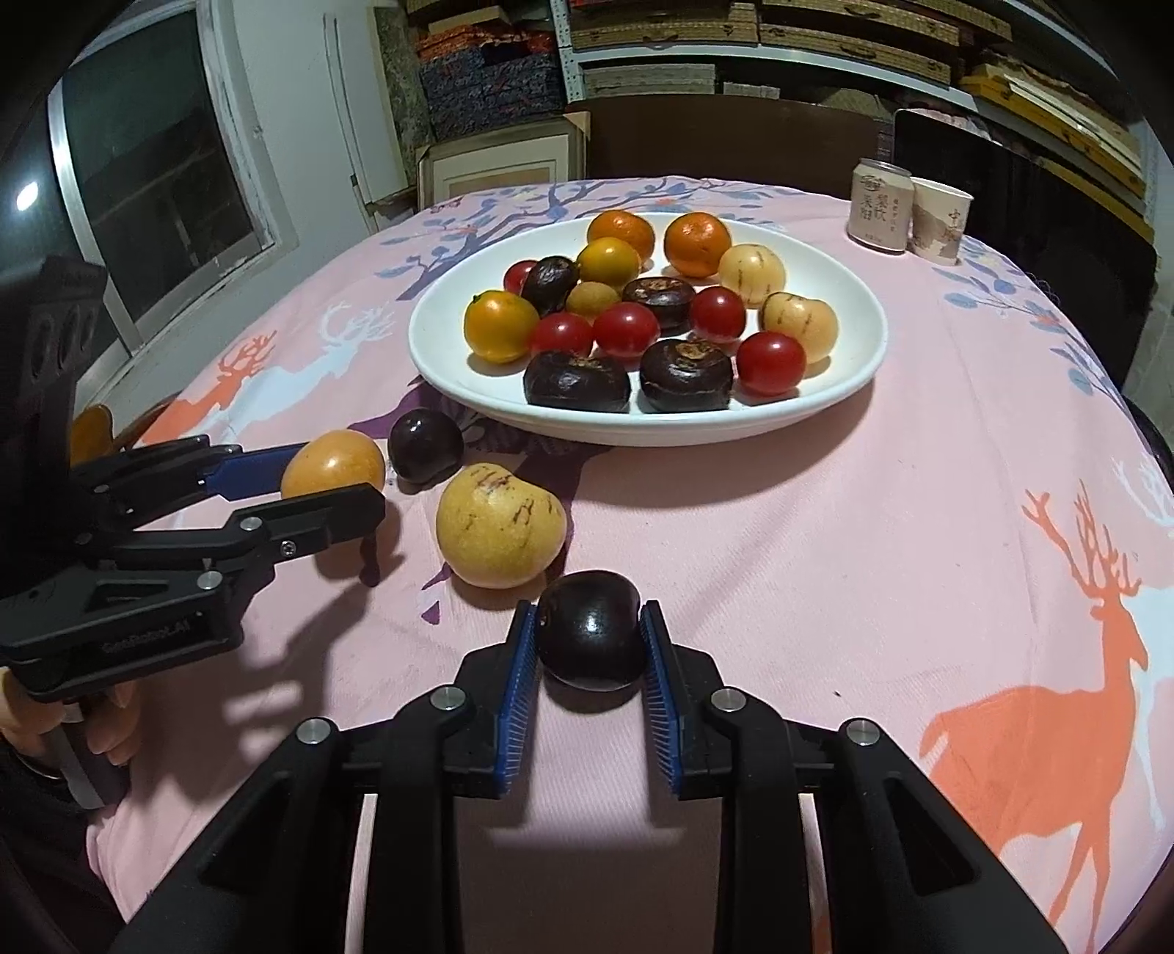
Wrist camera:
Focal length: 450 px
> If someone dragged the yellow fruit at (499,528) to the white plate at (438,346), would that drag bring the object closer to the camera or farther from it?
Farther.
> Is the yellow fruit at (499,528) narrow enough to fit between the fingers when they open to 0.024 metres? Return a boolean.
False
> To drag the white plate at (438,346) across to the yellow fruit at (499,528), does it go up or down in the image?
Down.
